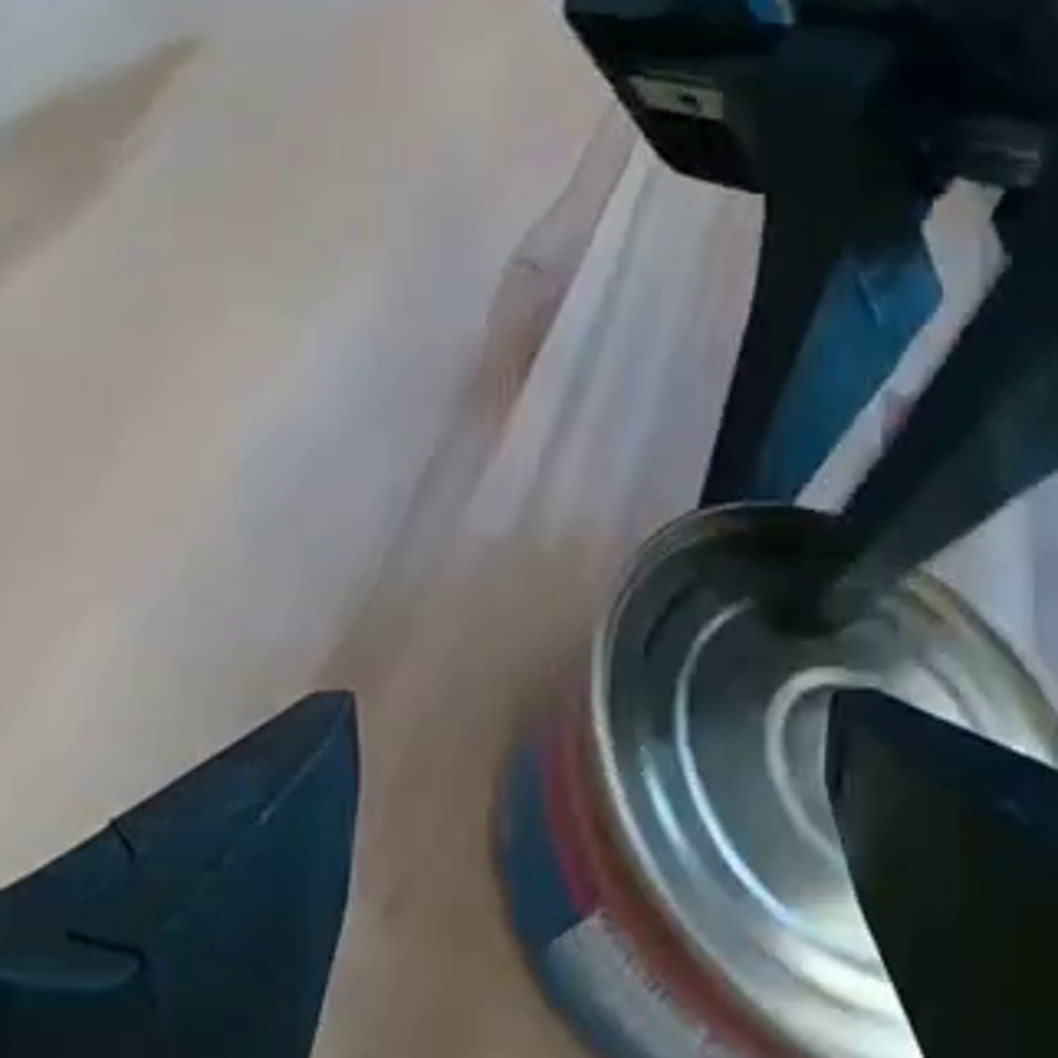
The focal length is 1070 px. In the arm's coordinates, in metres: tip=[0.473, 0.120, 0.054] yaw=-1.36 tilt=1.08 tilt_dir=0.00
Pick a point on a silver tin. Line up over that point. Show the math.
Silver tin: at (717, 685)
Where the gripper would land: (425, 930)
Error right in the picture ≈ 0.032 m
Error up in the picture ≈ 0.029 m
Picture right, in the arm's axes = (cos(yaw), sin(yaw)) = (cos(-1.36), sin(-1.36)) = (0.209, -0.978)
Picture up, in the arm's axes = (-sin(yaw), cos(yaw)) = (0.978, 0.209)
Move = error right × picture right + error up × picture up = 0.032 × (0.209, -0.978) + 0.029 × (0.978, 0.209) = (0.035, -0.025) m
Target = tip + move = (0.473, 0.120) + (0.035, -0.025) = (0.508, 0.095) m
Distance to move = √(0.035² + (-0.025)²) = 0.043 m
Already lined up (within 0.02 m)? 0.043 ≥ 0.02, so no
